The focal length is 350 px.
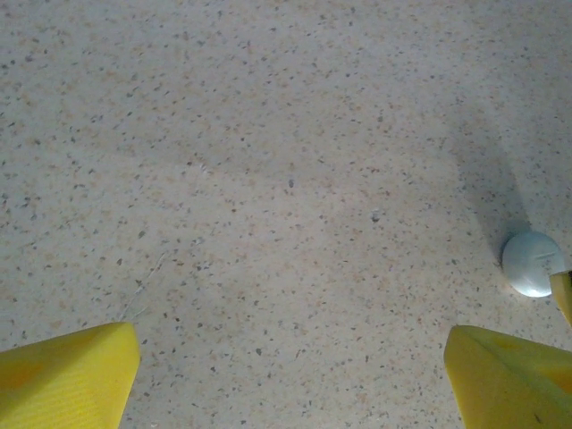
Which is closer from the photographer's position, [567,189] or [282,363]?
[282,363]

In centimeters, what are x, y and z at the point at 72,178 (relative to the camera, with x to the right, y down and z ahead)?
(-11.7, -2.0, 19.0)

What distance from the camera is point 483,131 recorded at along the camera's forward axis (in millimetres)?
280

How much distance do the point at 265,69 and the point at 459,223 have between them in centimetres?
18.1

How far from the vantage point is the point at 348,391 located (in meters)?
0.221

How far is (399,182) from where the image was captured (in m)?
0.251

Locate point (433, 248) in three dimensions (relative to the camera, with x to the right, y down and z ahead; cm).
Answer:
(10.8, 2.5, 25.3)

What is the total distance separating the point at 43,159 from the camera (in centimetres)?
18.6

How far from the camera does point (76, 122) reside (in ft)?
0.634

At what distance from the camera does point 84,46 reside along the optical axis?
0.652 ft

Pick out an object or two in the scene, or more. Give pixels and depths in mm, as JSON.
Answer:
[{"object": "round pale-blue case", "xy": [534, 263], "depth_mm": 252}, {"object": "speckled beige tabletop", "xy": [269, 161], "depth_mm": 224}]

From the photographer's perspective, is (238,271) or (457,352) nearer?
(457,352)

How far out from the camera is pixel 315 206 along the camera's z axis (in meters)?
0.229

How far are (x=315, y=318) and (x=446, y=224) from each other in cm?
12.3

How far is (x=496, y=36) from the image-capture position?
29.6 centimetres

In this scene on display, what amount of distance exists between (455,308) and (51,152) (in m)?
0.279

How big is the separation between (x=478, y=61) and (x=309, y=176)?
0.186 meters

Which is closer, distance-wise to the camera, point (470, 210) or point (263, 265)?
point (263, 265)
